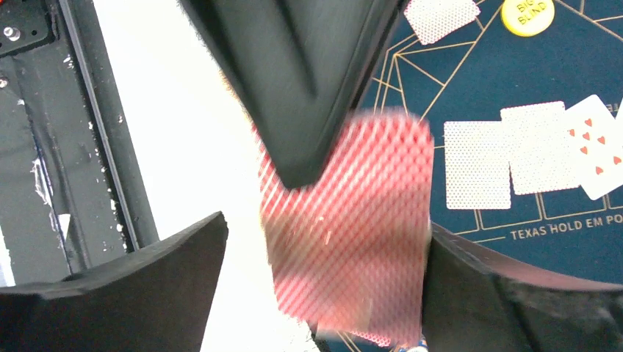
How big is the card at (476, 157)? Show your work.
Physical size ≈ 8.7 cm
Opposite edges: (475, 122), (478, 208)
Size in pixels = sqrt((478 - 475)^2 + (208 - 122)^2) = 86 px
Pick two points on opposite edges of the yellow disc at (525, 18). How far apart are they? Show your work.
Physical size ≈ 5.1 cm
Opposite edges: (502, 18), (553, 18)
Size in pixels = 553 - 502 = 51 px
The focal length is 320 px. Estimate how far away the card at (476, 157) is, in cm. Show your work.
Depth = focal length * physical size / size in pixels = 320 * 8.7 / 86 = 32.4 cm
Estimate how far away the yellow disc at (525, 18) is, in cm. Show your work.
Depth = focal length * physical size / size in pixels = 320 * 5.1 / 51 = 32.0 cm
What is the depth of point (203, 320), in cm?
12.1
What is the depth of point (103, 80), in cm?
34.3
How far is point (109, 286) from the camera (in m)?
0.067
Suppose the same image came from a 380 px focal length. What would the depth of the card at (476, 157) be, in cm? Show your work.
Depth = focal length * physical size / size in pixels = 380 * 8.7 / 86 = 38.4 cm
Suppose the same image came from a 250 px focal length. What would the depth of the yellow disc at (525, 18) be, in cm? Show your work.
Depth = focal length * physical size / size in pixels = 250 * 5.1 / 51 = 25.0 cm
